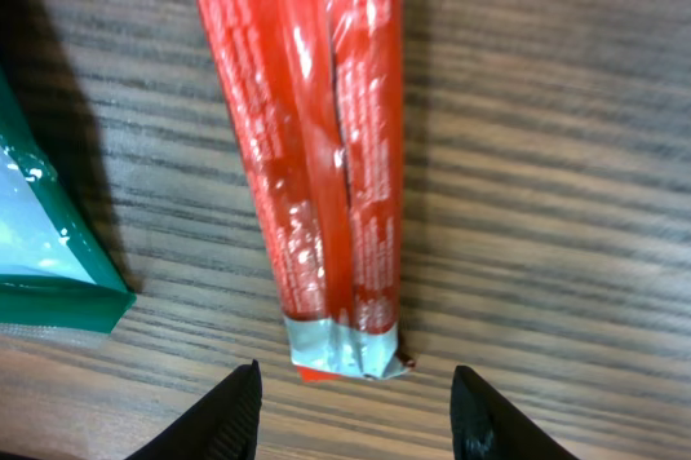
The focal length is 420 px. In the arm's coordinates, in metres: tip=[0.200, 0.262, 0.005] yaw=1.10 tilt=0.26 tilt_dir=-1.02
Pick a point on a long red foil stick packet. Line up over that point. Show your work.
Long red foil stick packet: pixel (305, 52)
Going straight down, the gripper lands at: (360, 351)
Offset right in the picture ~ -0.009 m
Offset up in the picture ~ 0.069 m
Picture right, in the arm's axes = (cos(yaw), sin(yaw)) = (cos(1.10), sin(1.10)) = (0.454, 0.891)
Picture up, in the arm's axes = (-sin(yaw), cos(yaw)) = (-0.891, 0.454)
Move = offset right * picture right + offset up * picture up = -0.009 * (0.454, 0.891) + 0.069 * (-0.891, 0.454) = (-0.066, 0.023) m
Goal = tip + move = (0.200, 0.262) + (-0.066, 0.023) = (0.134, 0.285) m
Distance to move = sqrt((-0.066)**2 + 0.023**2) = 0.070 m
Lined up to begin with (within 0.02 m)? 0.070 >= 0.02, so no
